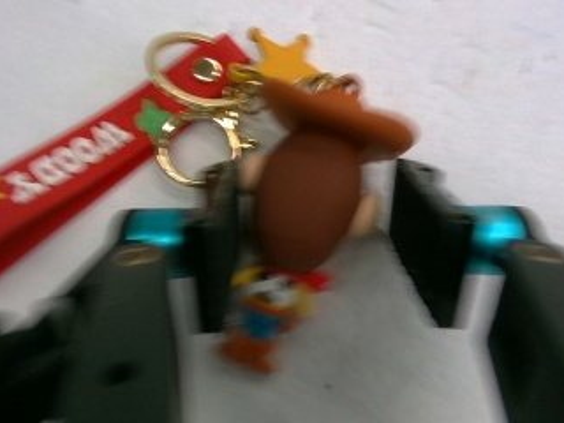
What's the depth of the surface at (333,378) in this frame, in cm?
~9.8 cm
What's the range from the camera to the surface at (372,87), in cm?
~12.2 cm
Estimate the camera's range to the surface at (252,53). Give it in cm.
~12.5 cm
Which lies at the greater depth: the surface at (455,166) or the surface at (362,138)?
the surface at (455,166)
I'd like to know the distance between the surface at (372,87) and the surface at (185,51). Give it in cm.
~6.1 cm
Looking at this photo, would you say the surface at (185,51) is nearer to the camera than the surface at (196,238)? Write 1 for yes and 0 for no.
0
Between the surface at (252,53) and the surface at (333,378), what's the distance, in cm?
~10.1 cm
